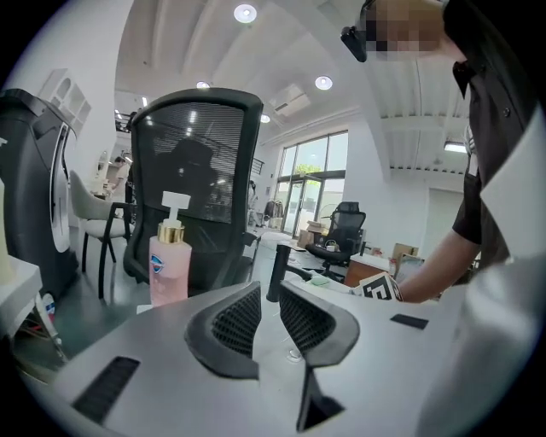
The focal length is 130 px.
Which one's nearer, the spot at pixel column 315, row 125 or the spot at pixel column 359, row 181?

spot at pixel column 359, row 181

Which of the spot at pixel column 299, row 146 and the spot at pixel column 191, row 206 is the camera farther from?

spot at pixel column 299, row 146

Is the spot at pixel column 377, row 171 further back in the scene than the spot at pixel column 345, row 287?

Yes.

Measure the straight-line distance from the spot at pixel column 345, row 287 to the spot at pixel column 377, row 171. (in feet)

12.6

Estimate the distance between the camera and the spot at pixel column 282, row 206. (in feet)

18.4

